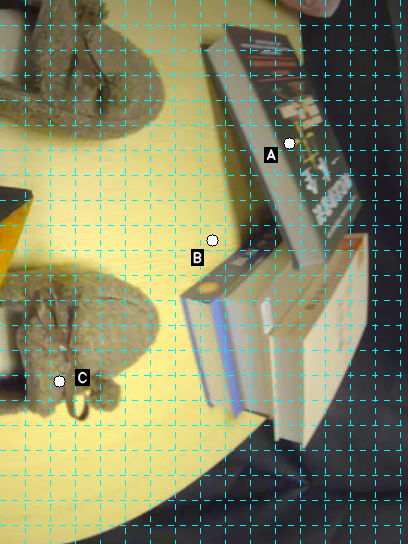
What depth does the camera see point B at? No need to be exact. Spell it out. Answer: Sixteen inches
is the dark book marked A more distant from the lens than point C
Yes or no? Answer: Yes
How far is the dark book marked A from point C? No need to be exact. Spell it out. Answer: Twelve inches
